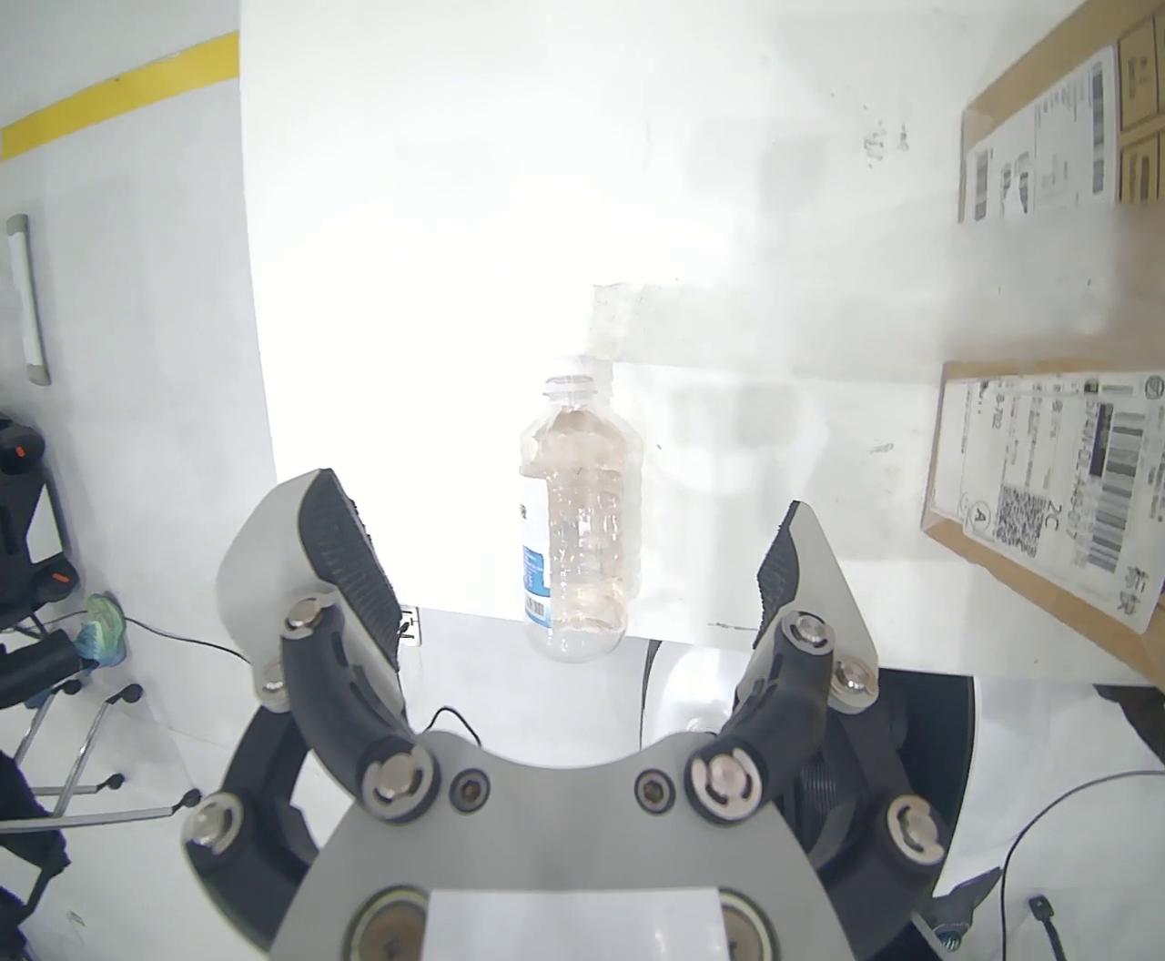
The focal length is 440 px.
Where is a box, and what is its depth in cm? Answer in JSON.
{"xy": [1045, 481], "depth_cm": 16.1}
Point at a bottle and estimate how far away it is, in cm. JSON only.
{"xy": [572, 471], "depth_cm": 24.4}
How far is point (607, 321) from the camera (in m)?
0.268
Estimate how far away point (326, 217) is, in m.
0.286
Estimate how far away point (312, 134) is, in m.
0.273
